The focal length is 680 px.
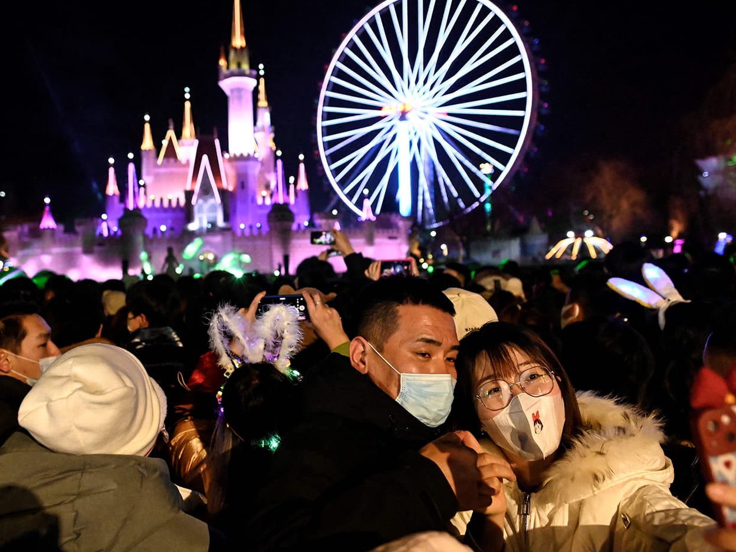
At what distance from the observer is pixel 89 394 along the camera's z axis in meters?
2.13

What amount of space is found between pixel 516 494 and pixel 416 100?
27.7m

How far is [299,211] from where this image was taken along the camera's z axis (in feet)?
206

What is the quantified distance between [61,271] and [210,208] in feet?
46.0

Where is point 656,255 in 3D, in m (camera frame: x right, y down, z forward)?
(4.33, -0.31, 10.64)

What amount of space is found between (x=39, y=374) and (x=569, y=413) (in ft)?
8.75

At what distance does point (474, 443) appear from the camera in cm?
179

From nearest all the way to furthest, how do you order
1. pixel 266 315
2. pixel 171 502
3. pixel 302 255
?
pixel 171 502, pixel 266 315, pixel 302 255

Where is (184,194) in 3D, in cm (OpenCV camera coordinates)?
(-1695, -754, 6132)

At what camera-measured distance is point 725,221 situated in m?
52.4

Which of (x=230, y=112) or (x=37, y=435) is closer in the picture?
(x=37, y=435)

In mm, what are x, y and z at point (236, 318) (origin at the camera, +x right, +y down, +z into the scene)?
(-725, 232, 3679)

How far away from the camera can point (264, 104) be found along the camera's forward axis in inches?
2643

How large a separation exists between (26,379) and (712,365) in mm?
3144

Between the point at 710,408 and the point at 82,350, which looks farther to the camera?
the point at 82,350

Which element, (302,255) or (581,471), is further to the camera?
(302,255)

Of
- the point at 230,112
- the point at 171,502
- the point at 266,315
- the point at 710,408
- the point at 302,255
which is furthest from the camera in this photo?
the point at 230,112

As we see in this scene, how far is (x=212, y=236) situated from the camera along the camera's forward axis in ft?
166

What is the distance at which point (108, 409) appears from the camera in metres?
2.13

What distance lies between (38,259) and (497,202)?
40.8m

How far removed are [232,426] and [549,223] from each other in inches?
2568

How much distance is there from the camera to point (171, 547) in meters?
2.08

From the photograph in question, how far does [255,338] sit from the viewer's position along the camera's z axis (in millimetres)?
3510
